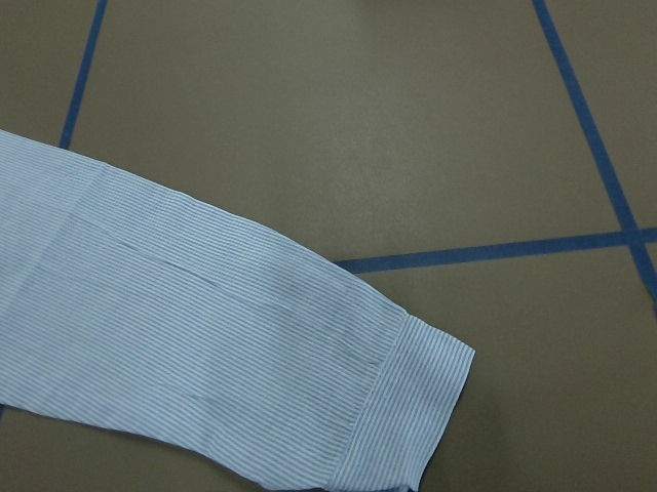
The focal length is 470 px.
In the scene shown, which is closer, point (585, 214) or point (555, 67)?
point (585, 214)

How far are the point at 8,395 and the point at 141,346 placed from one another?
0.280ft

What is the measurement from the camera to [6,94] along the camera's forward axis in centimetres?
42.0

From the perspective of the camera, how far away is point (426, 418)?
258 mm

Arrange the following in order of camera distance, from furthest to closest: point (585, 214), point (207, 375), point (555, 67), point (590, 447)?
point (555, 67)
point (585, 214)
point (207, 375)
point (590, 447)

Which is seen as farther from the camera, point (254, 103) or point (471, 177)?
point (254, 103)

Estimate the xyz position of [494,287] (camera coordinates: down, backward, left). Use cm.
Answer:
(2.6, -28.9, -10.0)

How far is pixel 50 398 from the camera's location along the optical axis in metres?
0.29

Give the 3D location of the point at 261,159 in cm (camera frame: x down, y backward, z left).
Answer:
(-6.4, -35.4, 5.1)

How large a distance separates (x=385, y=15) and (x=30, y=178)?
0.32m

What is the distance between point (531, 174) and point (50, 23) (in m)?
0.46

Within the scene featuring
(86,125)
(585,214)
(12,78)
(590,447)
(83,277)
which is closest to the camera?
(590,447)

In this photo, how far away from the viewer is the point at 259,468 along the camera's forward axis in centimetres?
25.3

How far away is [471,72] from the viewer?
36.9cm

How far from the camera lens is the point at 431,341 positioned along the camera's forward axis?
0.28 metres

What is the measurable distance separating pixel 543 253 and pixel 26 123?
41.9 cm

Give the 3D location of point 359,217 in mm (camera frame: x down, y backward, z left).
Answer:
(-18, -322, -20)

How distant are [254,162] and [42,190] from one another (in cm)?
16.6

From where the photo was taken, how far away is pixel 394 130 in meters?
0.35

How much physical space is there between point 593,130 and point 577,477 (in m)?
0.23

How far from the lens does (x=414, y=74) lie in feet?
1.23

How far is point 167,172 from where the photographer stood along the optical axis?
1.176 ft

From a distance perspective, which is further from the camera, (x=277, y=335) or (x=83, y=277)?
(x=83, y=277)
